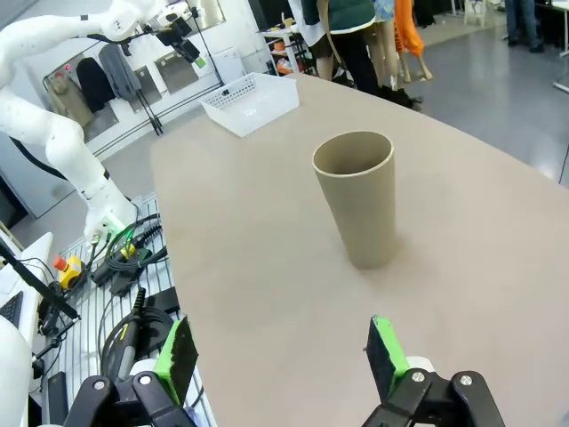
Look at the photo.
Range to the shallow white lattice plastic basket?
approx. 78.5 centimeters
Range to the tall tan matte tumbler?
approx. 32.4 centimeters
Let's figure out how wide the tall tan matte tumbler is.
approx. 7.3 centimeters
